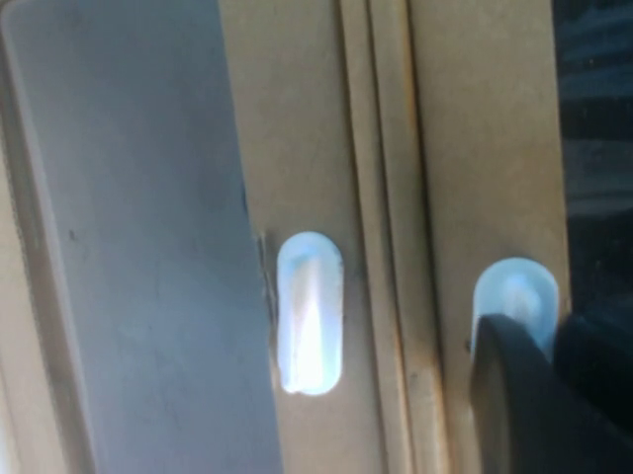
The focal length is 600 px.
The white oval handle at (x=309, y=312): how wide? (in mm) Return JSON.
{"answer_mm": 14}

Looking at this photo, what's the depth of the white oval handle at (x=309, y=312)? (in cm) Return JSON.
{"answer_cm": 12.8}

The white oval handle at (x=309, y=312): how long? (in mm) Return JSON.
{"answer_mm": 38}

